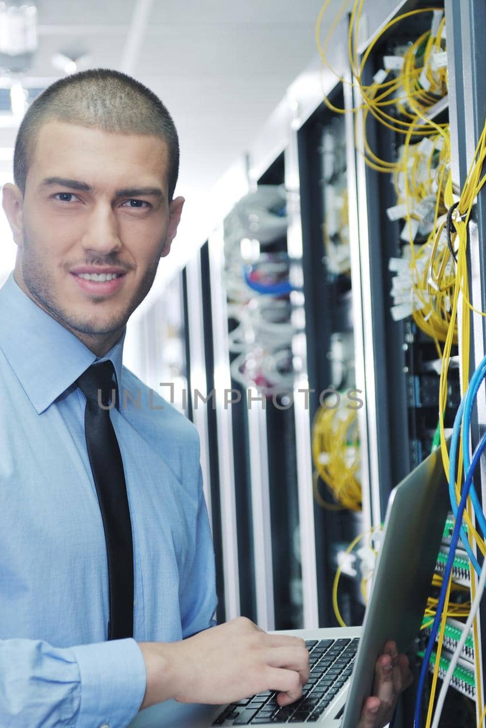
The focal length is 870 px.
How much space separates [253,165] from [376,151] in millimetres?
826

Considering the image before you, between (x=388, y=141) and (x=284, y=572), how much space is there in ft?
4.45

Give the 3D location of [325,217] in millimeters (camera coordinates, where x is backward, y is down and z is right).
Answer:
(-2175, -365, 205)

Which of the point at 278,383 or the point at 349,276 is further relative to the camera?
the point at 278,383

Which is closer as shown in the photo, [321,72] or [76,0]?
[321,72]

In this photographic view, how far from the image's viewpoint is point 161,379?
5.59 m

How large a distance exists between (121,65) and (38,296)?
2232 mm

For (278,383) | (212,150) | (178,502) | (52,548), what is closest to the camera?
(52,548)

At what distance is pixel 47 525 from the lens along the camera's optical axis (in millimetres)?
1009

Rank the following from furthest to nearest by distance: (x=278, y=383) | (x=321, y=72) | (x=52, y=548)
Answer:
1. (x=278, y=383)
2. (x=321, y=72)
3. (x=52, y=548)

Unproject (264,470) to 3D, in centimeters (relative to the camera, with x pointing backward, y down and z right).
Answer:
(-248, 31, 6)

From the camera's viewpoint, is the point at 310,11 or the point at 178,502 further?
the point at 310,11

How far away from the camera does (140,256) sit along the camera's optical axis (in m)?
1.15

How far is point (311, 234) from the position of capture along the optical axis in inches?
85.3

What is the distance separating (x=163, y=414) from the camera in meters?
1.35

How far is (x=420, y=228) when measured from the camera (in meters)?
1.59

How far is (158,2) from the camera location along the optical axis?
103 inches

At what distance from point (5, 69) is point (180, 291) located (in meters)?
1.22

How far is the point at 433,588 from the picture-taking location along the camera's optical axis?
157 cm

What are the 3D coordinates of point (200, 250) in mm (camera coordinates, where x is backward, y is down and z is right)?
(-3254, -425, -160)

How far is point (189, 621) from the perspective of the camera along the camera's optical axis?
1.30 meters

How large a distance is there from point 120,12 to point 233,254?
31.7 inches

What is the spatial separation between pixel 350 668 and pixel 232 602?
5.86ft
